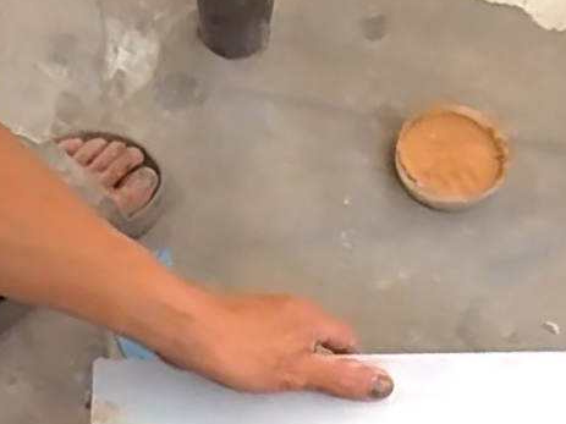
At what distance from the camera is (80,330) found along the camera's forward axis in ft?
2.37

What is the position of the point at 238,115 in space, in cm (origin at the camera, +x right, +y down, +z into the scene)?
(-4.0, -8.9, 78.4)

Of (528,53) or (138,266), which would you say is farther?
(528,53)

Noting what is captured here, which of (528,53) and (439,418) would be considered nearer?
(439,418)

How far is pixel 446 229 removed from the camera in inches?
30.12

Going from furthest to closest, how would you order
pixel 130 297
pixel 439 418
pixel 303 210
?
pixel 303 210 → pixel 439 418 → pixel 130 297

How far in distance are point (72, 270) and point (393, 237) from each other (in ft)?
1.28

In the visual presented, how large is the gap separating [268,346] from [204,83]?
36.2cm

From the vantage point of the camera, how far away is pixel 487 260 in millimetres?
756

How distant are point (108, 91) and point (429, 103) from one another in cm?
29.7

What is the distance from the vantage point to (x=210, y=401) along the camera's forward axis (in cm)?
52.9

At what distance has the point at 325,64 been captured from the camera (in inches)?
31.47

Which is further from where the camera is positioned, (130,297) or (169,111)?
(169,111)

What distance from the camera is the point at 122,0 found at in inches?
32.13

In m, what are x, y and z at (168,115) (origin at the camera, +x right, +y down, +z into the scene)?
(-0.105, -0.089, 0.782)

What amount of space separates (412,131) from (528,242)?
14.4 cm

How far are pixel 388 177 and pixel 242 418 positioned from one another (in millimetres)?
321

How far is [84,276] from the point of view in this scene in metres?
0.43

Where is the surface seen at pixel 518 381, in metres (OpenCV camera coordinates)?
(0.148, 0.107, 0.537)

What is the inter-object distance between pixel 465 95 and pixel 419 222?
132mm

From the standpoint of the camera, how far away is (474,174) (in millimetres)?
765

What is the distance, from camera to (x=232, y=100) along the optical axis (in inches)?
31.02

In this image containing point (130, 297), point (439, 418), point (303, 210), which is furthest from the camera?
point (303, 210)
